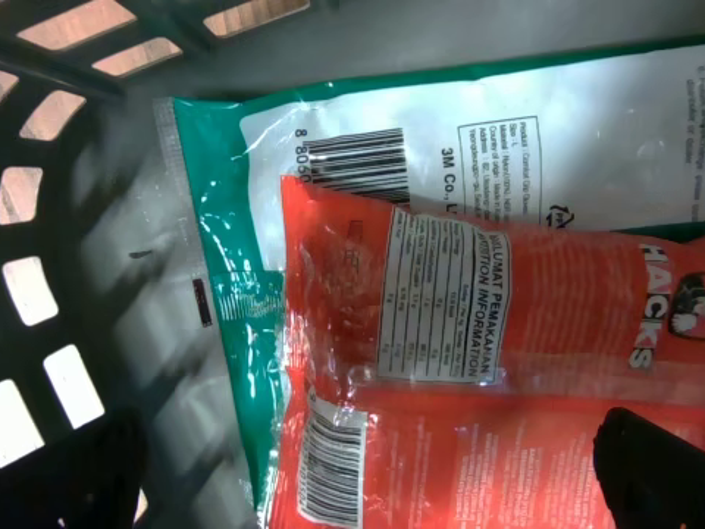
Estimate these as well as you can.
<question>With the gripper not moving, is it right or left that the red snack bag near column 478, row 329 must go in the image to align with it?</question>
<answer>left</answer>
<question>Moving the red snack bag near column 478, row 329 toward the white barcode label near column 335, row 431: is that a move to the left or to the right in this view?</question>
<answer>left</answer>
<question>Which way in the image, up or down, should the robot move the white barcode label to put it at the red snack bag near column 478, row 329?</question>
<answer>up</answer>
